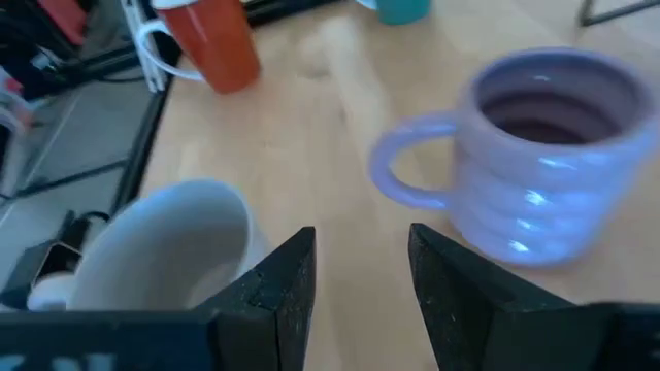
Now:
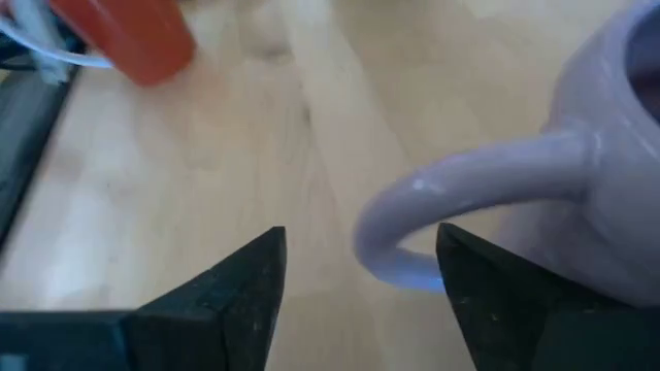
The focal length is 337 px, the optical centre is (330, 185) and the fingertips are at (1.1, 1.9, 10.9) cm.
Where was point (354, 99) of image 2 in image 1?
[376, 106]
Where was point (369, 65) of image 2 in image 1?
[388, 84]
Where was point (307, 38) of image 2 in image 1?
[345, 64]
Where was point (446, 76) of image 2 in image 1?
[437, 92]
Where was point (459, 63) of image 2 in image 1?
[447, 83]
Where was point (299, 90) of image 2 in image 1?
[337, 100]
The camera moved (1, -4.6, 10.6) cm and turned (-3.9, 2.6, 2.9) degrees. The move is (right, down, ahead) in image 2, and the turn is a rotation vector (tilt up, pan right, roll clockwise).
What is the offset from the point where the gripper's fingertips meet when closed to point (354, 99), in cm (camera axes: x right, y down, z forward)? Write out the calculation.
Match in image 1: (376, 106)
Lens distortion: small
With the camera's turn undone = (376, 106) rotated by (3.9, -2.6, -2.9) degrees = (357, 80)
Disparity in y = 80 - 99 = -19 px
Pixels from centre = 80 - 185 = -105 px
Depth = (focal length * move down - pixels from centre * move ahead) / disparity = (337 * (-4.6) - (-105) * 10.6) / (-19) = (-1550.2 - (-1113)) / (-19) = -437.2 / (-19) = 23.0 cm
Right of the camera = (x - centre x) * depth / focal length = (354 - 330) * 23.0 / 337 = 1.6 cm
Down from the camera = (y - centre y) * depth / focal length = (99 - 185) * 23.0 / 337 = -5.9 cm
Offset = (right, down, depth) - fingertips = (1.6, -5.9, 23.0) - (1.1, 1.9, 10.9) = (0.5, -7.8, 12.1) cm
Between the fingers? no
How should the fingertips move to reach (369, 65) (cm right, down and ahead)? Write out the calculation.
Match in image 1: (388, 84)
Lens distortion: small
With the camera's turn undone = (388, 84) rotated by (3.9, -2.6, -2.9) degrees = (368, 57)
Disparity in y = 57 - 65 = -8 px, too small to triangulate
Depth by eye ~ 25.3 cm
Right of the camera = (x - centre x) * depth / focal length = (369 - 330) * 25.3 / 337 = 2.9 cm
Down from the camera = (y - centre y) * depth / focal length = (65 - 185) * 25.3 / 337 = -9.0 cm
Offset = (right, down, depth) - fingertips = (2.9, -9.0, 25.3) - (1.1, 1.9, 10.9) = (1.8, -10.9, 14.4) cm
Between the fingers? no
